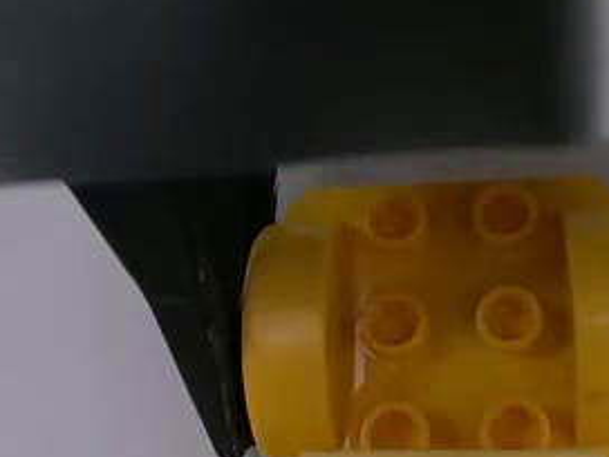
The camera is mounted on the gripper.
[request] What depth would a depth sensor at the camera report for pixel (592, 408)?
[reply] 107 mm
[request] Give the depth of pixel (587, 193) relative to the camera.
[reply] 120 mm
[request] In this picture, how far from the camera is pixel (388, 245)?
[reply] 122 mm
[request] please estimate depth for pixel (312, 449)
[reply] 115 mm
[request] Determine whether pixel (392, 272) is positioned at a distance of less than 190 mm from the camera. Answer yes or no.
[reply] yes
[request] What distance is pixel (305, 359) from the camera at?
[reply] 112 mm
